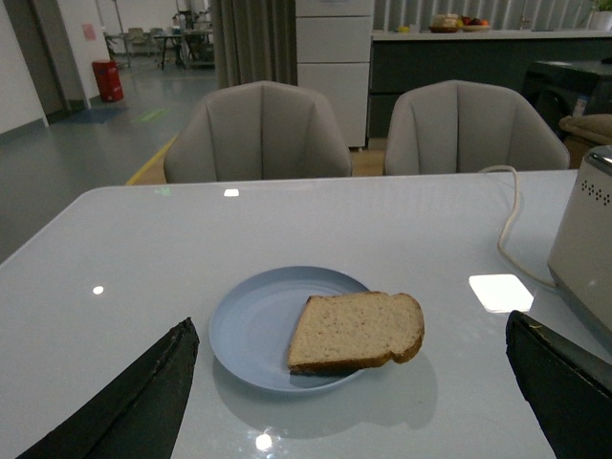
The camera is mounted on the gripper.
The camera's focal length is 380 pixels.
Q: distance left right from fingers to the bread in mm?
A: right by 41 mm
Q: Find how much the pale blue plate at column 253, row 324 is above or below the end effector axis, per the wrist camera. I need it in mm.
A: down by 249 mm
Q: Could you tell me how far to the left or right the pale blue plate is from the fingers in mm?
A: left by 71 mm
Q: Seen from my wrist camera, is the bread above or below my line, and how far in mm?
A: down by 217 mm
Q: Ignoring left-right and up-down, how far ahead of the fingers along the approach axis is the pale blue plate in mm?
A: 261 mm
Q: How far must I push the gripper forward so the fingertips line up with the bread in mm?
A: 218 mm
